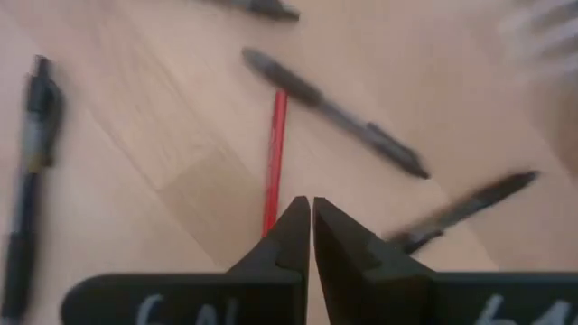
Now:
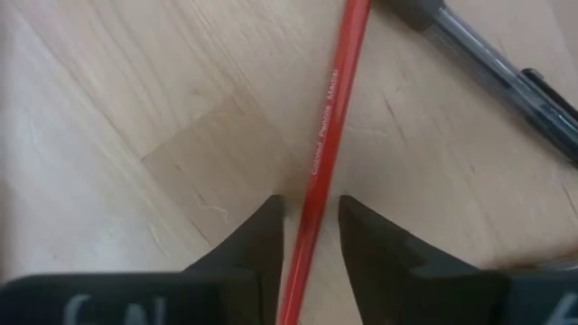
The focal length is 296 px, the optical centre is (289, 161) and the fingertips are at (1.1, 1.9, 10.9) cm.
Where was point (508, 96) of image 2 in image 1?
[364, 135]
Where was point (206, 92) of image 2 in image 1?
[201, 146]
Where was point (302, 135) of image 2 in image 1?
[258, 167]
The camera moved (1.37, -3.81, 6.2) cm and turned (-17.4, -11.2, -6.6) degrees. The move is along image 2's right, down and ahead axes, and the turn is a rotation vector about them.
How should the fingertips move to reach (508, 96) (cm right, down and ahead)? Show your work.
Match in image 1: (364, 135)
Lens distortion: small
With the camera's turn undone = (364, 135) rotated by (17.4, 11.2, 6.6) degrees = (447, 47)
Disparity in x = 447 − 508 = -61 px
Pixels from centre = 447 − 289 = 158 px
Depth = (focal length × move right − pixels from centre × move ahead) / disparity = (296 × 1.37 − 158 × 6.2) / (-61) = (405.52 − 979.6) / (-61) = -574.08 / (-61) = 9.4 cm
Right of the camera = (x − centre x) × depth / focal length = (508 − 289) × 9.4 / 296 = 7.0 cm
Down from the camera = (y − centre y) × depth / focal length = (96 − 161) × 9.4 / 296 = -2.1 cm
Offset = (right, down, depth) − fingertips = (7.0, -2.1, 9.4) − (1.1, 1.9, 10.9) = (5.9, -4.0, -1.5) cm
Would the fingertips close on that exact spot? no
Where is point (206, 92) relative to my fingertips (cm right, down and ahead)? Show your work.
Match in image 1: (201, 146)
Lens distortion: small
With the camera's turn undone = (201, 146) rotated by (17.4, 11.2, 6.6) degrees = (265, 47)
Disparity in x = 265 − 206 = 59 px
Pixels from centre = 265 − 289 = -24 px
Depth = (focal length × move right − pixels from centre × move ahead) / disparity = (296 × 1.37 − (-24) × 6.2) / 59 = (405.52 − (-148.8)) / 59 = 554.32 / 59 = 9.4 cm
Right of the camera = (x − centre x) × depth / focal length = (206 − 289) × 9.4 / 296 = -2.6 cm
Down from the camera = (y − centre y) × depth / focal length = (92 − 161) × 9.4 / 296 = -2.2 cm
Offset = (right, down, depth) − fingertips = (-2.6, -2.2, 9.4) − (1.1, 1.9, 10.9) = (-3.7, -4.1, -1.5) cm
Would the fingertips close on that exact spot? no
